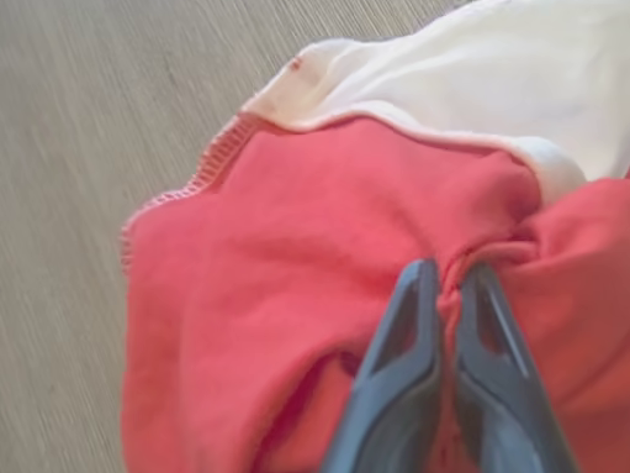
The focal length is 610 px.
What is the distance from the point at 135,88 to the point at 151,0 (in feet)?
0.258

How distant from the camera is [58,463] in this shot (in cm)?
49.3

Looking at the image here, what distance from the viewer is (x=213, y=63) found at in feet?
1.652

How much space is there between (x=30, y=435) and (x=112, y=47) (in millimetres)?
307

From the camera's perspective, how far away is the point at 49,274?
52.7 cm

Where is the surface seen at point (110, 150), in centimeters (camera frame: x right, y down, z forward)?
(-15.7, -6.9, 52.7)

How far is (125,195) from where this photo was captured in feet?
1.678

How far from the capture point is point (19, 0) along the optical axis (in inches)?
23.72

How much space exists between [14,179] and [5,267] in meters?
0.072

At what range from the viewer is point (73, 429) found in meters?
0.492

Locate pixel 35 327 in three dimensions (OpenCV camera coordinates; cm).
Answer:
(-20.6, 6.8, 52.4)

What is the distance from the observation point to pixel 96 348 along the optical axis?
49.6 centimetres

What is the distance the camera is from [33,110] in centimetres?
56.8

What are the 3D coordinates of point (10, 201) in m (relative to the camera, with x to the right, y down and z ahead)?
(-0.240, -0.029, 0.558)

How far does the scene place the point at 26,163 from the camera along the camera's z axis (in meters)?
0.559
